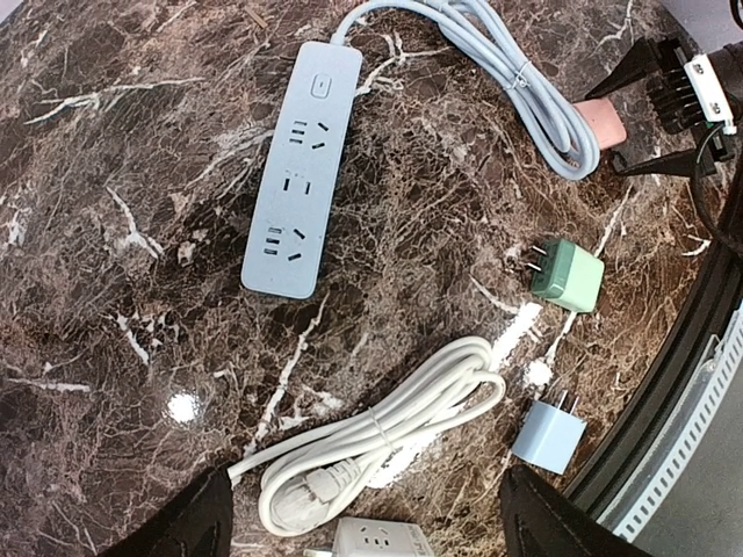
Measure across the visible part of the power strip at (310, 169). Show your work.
True size ~ 4.2 cm
Endpoints: (267, 161), (335, 175)
Size in pixels = sqrt((335 - 267)**2 + (175 - 161)**2) = 69 px
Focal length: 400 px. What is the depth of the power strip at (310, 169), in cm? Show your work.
Distance = focal length * true size / size in pixels = 400 * 4.2 / 69 = 24.3 cm
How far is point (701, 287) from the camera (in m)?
0.291
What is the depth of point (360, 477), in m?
0.224
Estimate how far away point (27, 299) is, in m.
0.229
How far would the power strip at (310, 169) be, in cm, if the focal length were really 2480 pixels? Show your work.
Distance = focal length * true size / size in pixels = 2480 * 4.2 / 69 = 151.0 cm
